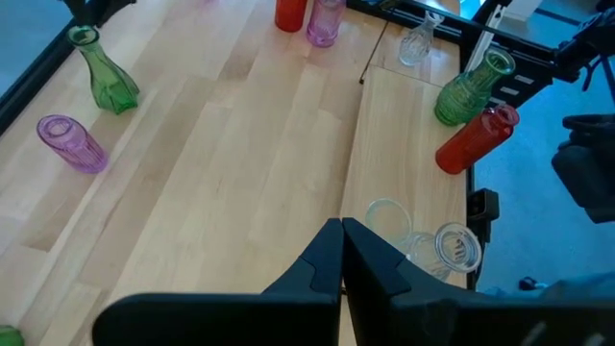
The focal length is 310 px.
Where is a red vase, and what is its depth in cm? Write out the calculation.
Location: (485, 133)
Edge pixels: (440, 166), (515, 109)
Span in pixels = √((515 - 440)² + (166 - 109)²) = 94 px
Real span ≈ 13.3 cm
Distance = focal length · real span / span in pixels = 310 · 13.3 / 94 = 43.9 cm
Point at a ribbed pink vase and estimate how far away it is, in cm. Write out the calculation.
Location: (62, 134)
Edge pixels: (61, 156), (85, 129)
Span in pixels = √((85 - 61)² + (156 - 129)²) = 36 px
Real span ≈ 4.5 cm
Distance = focal length · real span / span in pixels = 310 · 4.5 / 36 = 38.8 cm
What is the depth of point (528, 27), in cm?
233.7
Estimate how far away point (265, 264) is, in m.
0.441
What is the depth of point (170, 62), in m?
0.552
